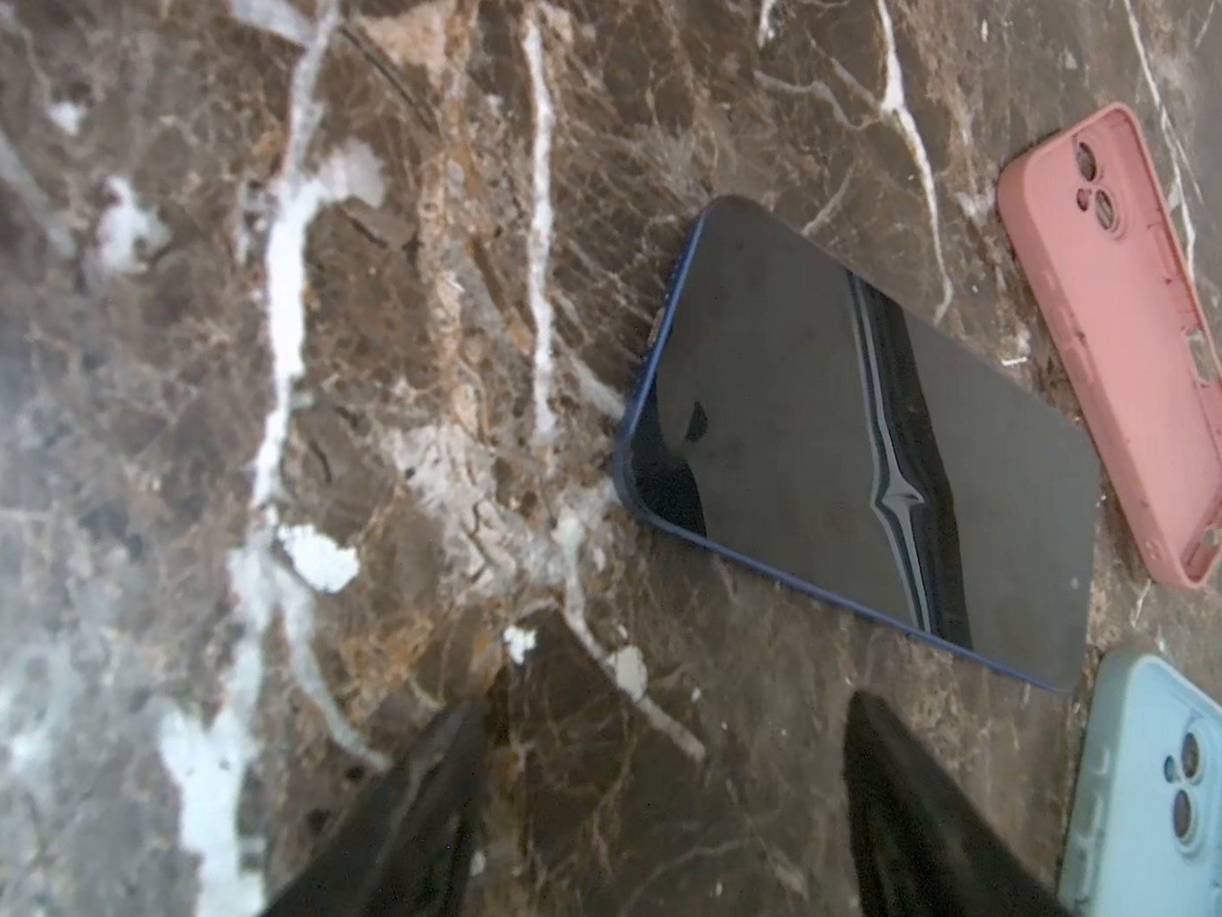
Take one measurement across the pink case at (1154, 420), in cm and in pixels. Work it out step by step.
Actual span ≈ 15.2 cm
Opposite edges: (1058, 134), (1207, 576)
Apparent span = √((1207 − 1058)² + (576 − 134)²) = 466 px
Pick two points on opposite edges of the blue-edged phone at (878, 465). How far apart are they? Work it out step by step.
Actual span ≈ 7.6 cm
Opposite edges: (823, 597), (937, 330)
Apparent span = √((937 − 823)² + (597 − 330)²) = 290 px
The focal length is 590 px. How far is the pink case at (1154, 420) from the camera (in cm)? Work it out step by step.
Distance = focal length × actual span / apparent span = 590 × 15.2 / 466 = 19.2 cm
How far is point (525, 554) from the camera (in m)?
0.108
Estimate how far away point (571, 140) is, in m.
0.122
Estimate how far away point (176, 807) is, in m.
0.082
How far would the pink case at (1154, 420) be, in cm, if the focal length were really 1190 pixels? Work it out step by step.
Distance = focal length × actual span / apparent span = 1190 × 15.2 / 466 = 38.8 cm
